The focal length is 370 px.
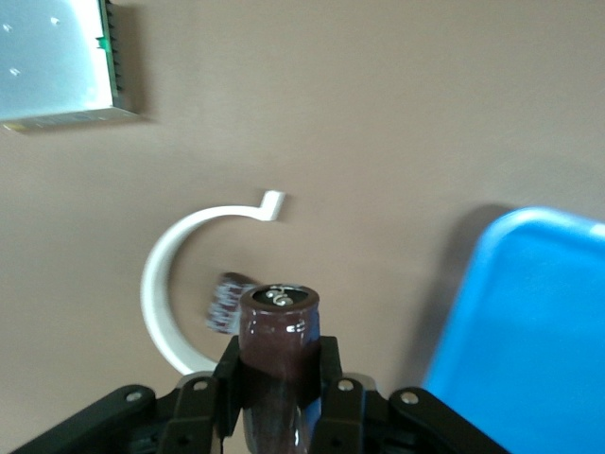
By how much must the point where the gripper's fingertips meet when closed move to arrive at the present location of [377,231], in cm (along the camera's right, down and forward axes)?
(7.1, -6.2, 14.6)

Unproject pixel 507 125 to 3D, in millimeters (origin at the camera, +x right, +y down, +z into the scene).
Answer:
(159, -83, 287)

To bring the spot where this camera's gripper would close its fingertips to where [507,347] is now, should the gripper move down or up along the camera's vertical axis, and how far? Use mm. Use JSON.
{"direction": "down", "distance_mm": 36}

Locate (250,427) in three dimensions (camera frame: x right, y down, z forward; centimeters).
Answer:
(-2.1, 7.4, 13.7)

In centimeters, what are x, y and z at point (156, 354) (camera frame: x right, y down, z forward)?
(-14.4, 11.9, 35.3)

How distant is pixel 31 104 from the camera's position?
294 mm

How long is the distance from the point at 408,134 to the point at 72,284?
342 millimetres

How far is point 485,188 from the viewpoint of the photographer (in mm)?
295

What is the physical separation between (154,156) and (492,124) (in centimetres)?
28.6

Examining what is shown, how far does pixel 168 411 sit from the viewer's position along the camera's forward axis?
11.1cm

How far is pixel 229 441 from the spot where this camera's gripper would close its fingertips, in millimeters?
251

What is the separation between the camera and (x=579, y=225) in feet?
0.851

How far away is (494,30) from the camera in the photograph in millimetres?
279

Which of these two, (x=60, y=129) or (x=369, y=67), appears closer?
(x=369, y=67)

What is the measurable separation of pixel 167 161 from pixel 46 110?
0.099m

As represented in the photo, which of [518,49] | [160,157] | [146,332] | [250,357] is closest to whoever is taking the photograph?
[250,357]

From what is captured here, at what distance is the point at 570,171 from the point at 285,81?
0.783 feet

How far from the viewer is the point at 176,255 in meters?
0.336

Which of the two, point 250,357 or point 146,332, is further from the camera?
point 146,332

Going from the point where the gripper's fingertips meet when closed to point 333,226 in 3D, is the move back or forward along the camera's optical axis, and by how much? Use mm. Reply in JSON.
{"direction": "forward", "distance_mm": 150}

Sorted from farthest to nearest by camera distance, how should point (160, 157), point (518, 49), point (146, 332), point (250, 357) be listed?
point (146, 332), point (160, 157), point (518, 49), point (250, 357)

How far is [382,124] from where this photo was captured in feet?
0.979

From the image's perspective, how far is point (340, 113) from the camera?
30.1cm

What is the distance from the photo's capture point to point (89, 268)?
349 millimetres

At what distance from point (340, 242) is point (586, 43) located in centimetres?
23.8

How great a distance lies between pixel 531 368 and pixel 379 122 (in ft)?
0.799

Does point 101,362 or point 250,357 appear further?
point 101,362
